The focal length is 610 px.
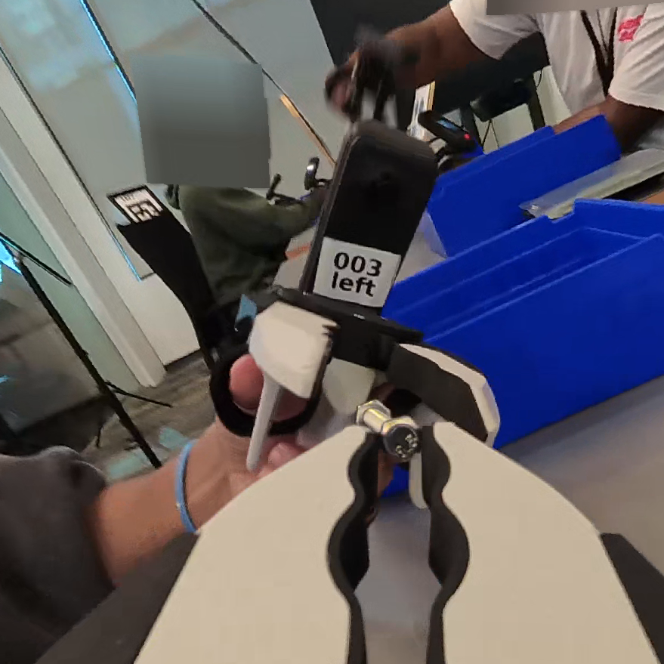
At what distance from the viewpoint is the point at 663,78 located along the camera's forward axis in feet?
3.635

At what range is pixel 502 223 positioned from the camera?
0.947 m

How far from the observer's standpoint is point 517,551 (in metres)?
0.084

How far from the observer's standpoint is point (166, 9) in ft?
16.866

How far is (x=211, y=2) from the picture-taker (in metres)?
5.118

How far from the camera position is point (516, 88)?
156.46 inches
